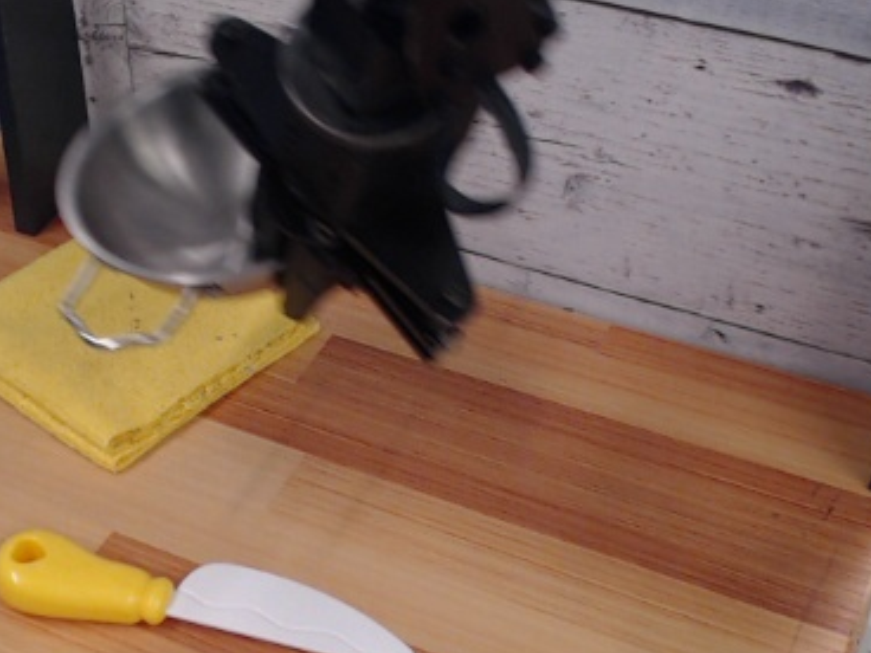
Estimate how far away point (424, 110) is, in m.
0.329
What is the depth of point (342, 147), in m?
0.342
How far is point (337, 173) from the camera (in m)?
0.352
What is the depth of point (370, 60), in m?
0.304
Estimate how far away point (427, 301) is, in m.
0.366
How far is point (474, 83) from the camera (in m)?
0.316
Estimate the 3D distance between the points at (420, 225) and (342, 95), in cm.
5.4
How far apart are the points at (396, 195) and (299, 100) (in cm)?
5.5
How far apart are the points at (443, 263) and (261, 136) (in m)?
0.066
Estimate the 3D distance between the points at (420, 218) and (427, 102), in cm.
6.0
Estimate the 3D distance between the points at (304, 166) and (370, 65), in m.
0.062
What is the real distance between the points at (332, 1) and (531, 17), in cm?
4.2
